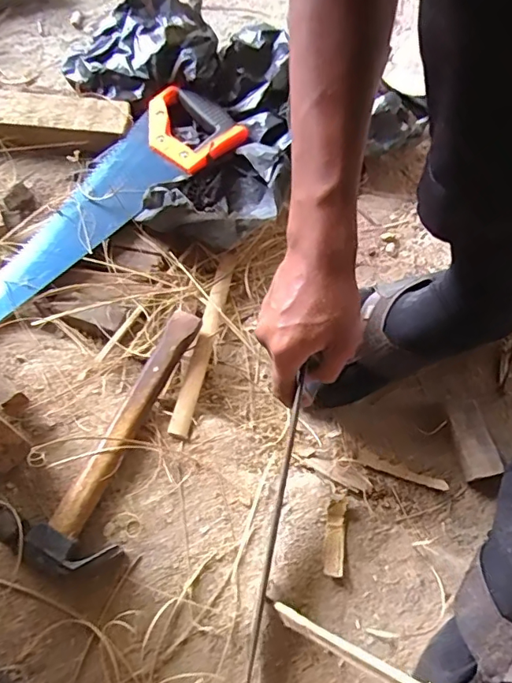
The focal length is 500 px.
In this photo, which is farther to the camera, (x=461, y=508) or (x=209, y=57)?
(x=209, y=57)

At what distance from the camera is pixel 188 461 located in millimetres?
430

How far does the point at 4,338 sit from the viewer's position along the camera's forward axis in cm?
47.3

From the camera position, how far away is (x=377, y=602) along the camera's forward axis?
394mm

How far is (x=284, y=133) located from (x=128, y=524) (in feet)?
1.528

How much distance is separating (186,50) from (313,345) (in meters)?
0.437

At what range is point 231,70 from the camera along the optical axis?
61.9 cm

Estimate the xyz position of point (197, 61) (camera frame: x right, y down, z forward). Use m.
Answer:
(-0.072, -0.339, 0.608)

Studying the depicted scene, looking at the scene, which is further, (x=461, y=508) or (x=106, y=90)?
(x=106, y=90)

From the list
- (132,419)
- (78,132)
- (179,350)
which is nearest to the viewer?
(132,419)

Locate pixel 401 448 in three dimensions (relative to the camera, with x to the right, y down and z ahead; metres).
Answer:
(0.140, 0.103, 0.486)

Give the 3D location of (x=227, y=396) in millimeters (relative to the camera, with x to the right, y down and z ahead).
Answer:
(-29, 54, 491)

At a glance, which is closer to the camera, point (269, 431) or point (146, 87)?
point (269, 431)

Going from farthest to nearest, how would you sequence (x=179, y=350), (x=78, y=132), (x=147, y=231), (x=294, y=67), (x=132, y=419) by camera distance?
(x=78, y=132), (x=147, y=231), (x=179, y=350), (x=132, y=419), (x=294, y=67)

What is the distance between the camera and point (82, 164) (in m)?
0.576

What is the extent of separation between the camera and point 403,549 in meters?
0.419

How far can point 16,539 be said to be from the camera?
1.216 feet

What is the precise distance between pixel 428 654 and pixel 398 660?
0.026m

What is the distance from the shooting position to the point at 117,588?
38.0 centimetres

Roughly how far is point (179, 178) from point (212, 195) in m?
0.044

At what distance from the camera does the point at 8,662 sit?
0.356 metres

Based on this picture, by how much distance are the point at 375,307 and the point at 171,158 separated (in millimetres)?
301

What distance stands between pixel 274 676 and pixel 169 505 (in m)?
0.146
